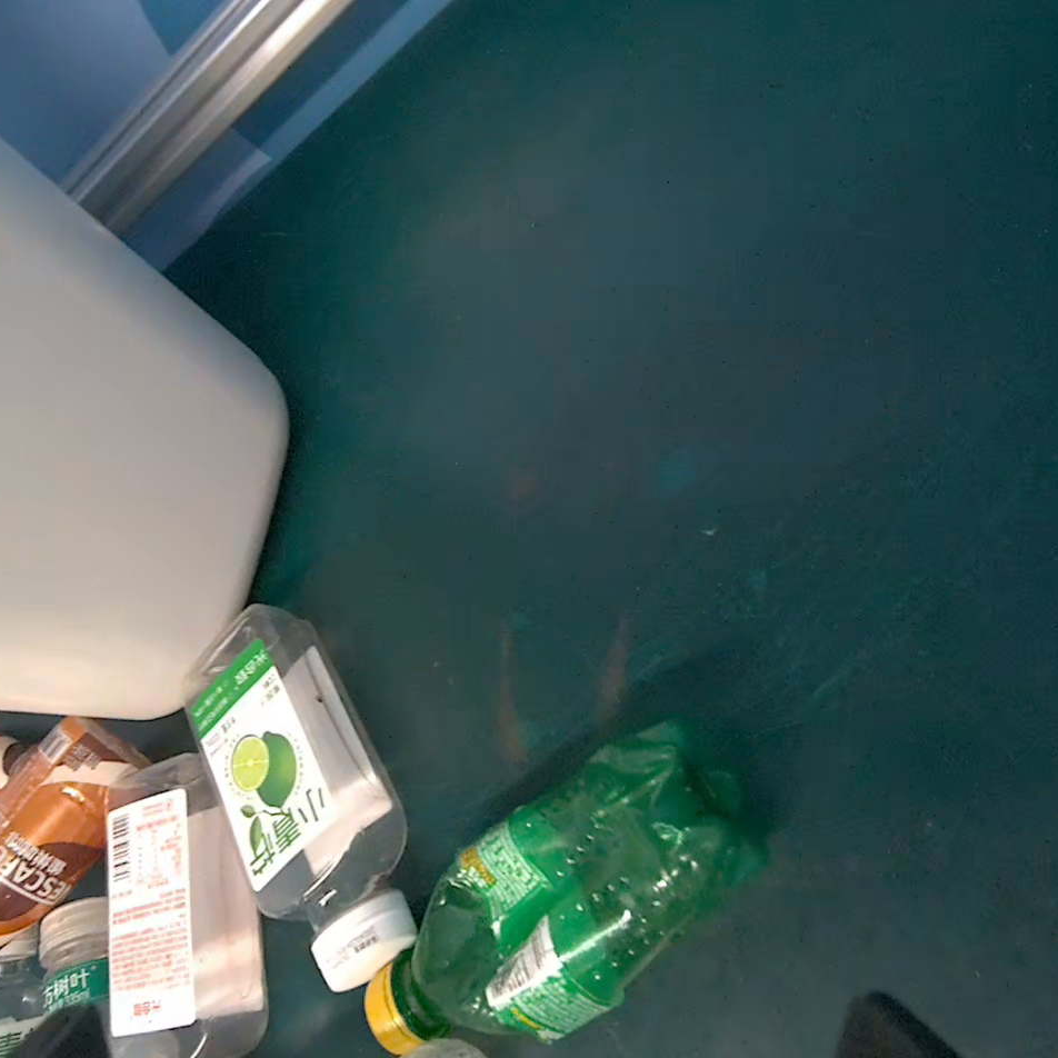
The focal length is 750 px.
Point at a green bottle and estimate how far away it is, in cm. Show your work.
Location: (582, 889)
Opposite edges: (484, 834), (629, 984)
Apparent size = sqrt((629 - 484)^2 + (984 - 834)^2) = 209 px
Real size: about 6.7 cm
Depth = focal length * real size / apparent size = 750 * 6.7 / 209 = 24.0 cm
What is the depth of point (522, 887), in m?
0.265
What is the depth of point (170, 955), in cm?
32.0
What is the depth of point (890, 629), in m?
0.249
